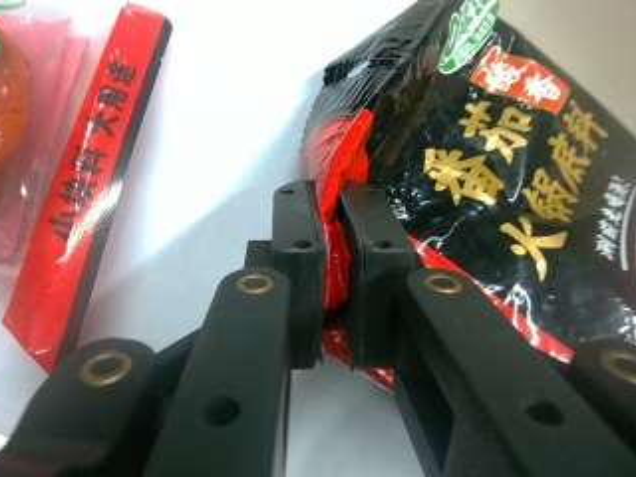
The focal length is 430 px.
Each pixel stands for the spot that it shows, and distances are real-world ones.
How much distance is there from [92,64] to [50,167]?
34mm

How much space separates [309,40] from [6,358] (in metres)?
0.136

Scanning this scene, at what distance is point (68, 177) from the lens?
0.098 m

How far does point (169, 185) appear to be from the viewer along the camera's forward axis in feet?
0.394

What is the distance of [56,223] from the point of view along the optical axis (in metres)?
0.094

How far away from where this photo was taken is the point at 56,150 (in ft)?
0.327

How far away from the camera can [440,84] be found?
0.445ft

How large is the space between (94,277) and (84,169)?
26 millimetres

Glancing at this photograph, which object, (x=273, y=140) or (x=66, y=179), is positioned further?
(x=273, y=140)

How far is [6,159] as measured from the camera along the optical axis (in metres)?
0.092

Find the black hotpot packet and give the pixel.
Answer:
(513, 199)

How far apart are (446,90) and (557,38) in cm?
7.3

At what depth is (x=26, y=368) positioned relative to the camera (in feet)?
0.306

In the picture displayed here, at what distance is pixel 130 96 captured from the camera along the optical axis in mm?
114

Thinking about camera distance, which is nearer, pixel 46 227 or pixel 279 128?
pixel 46 227

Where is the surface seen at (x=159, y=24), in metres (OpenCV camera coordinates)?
(-0.048, -0.065, 0.128)

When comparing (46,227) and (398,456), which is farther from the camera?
(398,456)

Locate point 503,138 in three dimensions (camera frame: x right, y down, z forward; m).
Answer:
(0.056, -0.031, 0.133)
